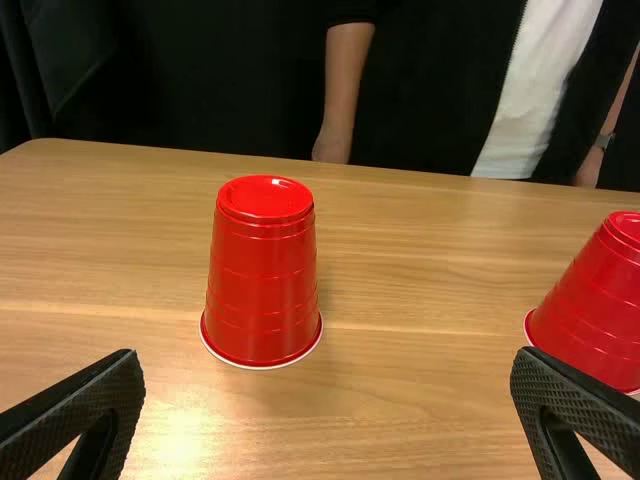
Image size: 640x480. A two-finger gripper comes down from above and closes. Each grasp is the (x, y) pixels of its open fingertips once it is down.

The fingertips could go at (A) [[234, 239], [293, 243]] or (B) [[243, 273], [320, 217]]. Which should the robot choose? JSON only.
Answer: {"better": "B", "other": "too_narrow"}

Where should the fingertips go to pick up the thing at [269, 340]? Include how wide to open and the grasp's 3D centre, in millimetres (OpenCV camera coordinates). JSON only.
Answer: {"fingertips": [[195, 239], [329, 243]], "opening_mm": 89, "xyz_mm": [-40, 2, 263]}

